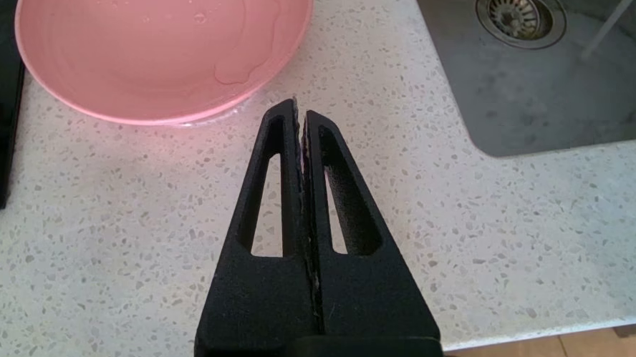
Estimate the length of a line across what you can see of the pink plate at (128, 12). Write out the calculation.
True size ≈ 20.2 cm
Edges: (16, 12), (311, 12)
Size in the image = 311 − 16 = 295 px
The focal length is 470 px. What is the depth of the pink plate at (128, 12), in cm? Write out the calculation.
Distance = focal length × true size / size in the image = 470 × 20.2 / 295 = 32.2 cm
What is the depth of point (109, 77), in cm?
32.0
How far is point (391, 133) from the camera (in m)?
0.296
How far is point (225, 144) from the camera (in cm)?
29.9
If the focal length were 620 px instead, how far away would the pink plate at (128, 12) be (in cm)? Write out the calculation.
Distance = focal length × true size / size in the image = 620 × 20.2 / 295 = 42.5 cm
